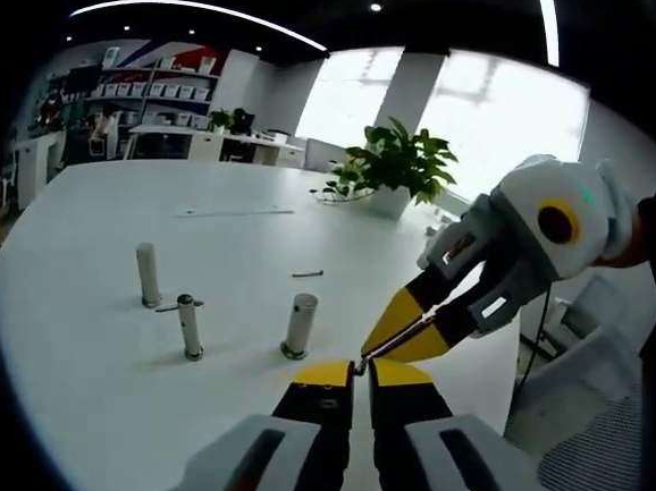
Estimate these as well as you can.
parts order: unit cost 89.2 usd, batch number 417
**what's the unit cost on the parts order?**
the unit cost is 89.2 usd.

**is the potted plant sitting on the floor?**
no, it's on the table.

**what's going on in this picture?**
two robot grippers meet over a white table holding a thin metal piece, with a few upright metal pins, a potted plant and some office shelves and windows around.

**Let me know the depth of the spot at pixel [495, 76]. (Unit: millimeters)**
1647 millimeters

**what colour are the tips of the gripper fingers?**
the gripper fingertips are yellow.

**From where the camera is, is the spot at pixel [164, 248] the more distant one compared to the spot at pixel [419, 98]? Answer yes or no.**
no

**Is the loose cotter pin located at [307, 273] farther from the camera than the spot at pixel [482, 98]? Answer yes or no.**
no

